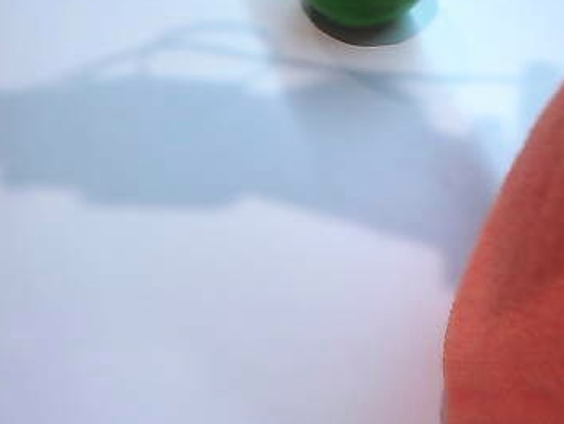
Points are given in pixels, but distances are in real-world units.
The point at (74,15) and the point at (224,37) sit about 8.2 cm from each other.
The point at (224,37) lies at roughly 41.4 cm from the camera.
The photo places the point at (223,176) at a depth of 36.6 cm.
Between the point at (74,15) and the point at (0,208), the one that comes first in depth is the point at (0,208).
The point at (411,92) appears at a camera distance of 39.7 cm.
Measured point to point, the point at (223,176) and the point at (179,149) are 2.7 cm apart.
